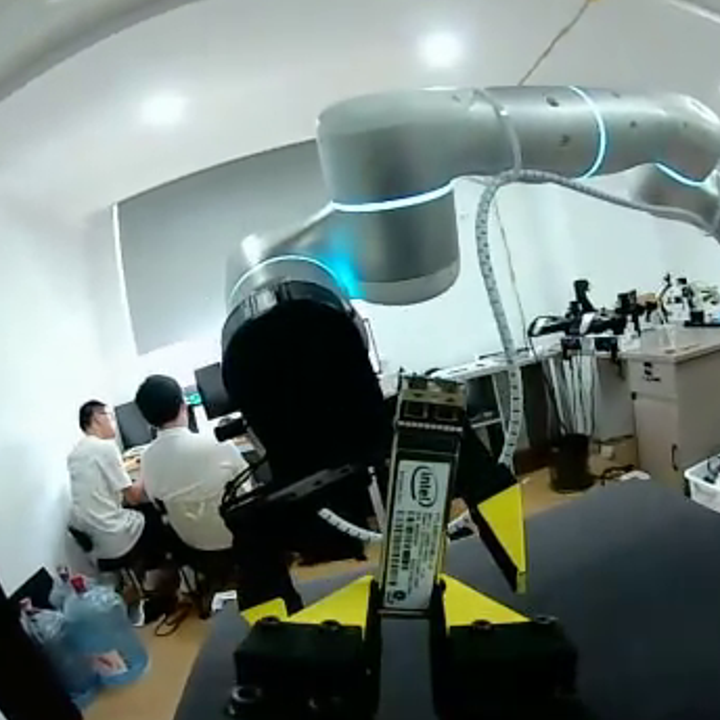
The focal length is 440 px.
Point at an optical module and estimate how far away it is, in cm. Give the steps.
Position in the image: (413, 501)
Edge pixels: (390, 494), (451, 501)
Apparent size = √((451 - 390)² + (501 - 494)²) = 61 px
Physical size ≈ 1.5 cm
Depth = focal length × physical size / apparent size = 440 × 1.5 / 61 = 10.8 cm
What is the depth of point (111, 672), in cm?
130.8
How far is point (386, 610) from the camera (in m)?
0.109
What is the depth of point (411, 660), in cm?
39.3
